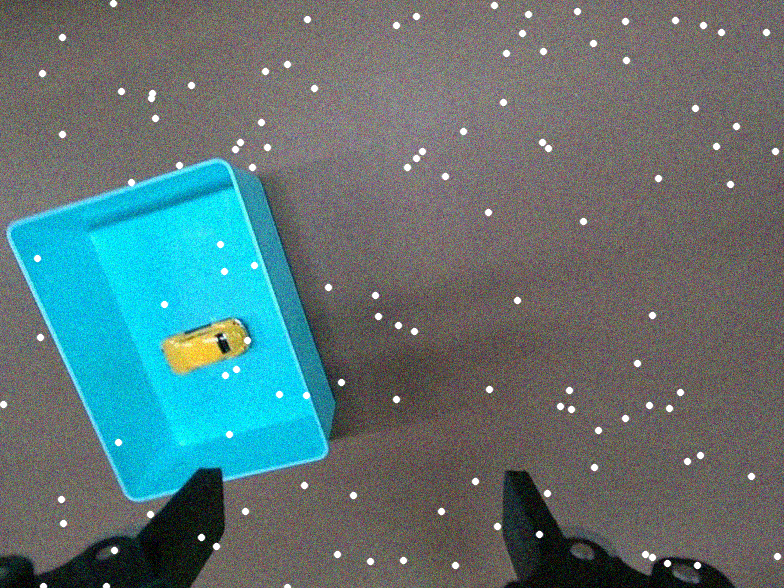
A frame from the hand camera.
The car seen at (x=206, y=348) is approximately 44 mm in width.
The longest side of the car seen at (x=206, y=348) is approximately 101 mm.
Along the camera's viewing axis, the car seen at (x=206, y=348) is 545 mm out.
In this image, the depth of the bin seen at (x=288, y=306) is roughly 503 mm.
